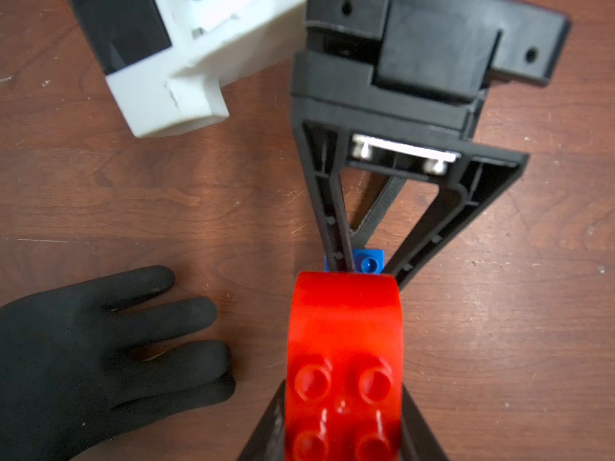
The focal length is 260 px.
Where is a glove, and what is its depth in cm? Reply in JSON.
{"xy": [99, 350], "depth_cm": 16.1}
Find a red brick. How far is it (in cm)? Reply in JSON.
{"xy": [343, 319], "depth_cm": 7.8}
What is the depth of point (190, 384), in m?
0.161
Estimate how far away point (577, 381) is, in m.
0.175
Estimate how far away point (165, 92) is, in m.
0.098
